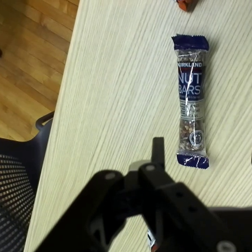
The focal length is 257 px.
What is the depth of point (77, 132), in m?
0.425
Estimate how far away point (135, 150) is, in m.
0.384
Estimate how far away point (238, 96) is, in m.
0.304
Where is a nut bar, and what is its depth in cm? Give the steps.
Position in the image: (192, 94)
Opposite edges: (190, 35), (195, 167)
Size in the image = √((195 - 190)² + (167 - 35)²) = 132 px
Real size ≈ 16.2 cm
Distance from the camera = focal length · real size / size in the image = 257 · 16.2 / 132 = 31.5 cm
